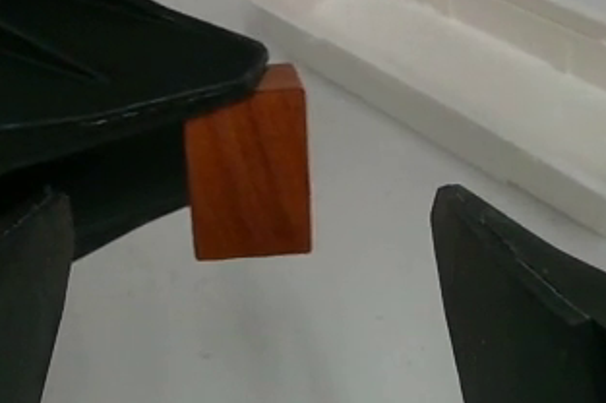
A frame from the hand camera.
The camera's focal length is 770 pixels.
Do you think the reddish-brown wooden block @ column 246, row 152 is too wide for the gripper fingers if they open to 1.2 centimetres?
Answer:
yes
To get the long white plastic tray @ column 577, row 107 over to the reddish-brown wooden block @ column 246, row 152, would it have to go right or left in the image?
Answer:
left
In terms of distance from the camera, is the long white plastic tray @ column 577, row 107 closer or farther than the reddish-brown wooden block @ column 246, row 152?
Answer:
farther
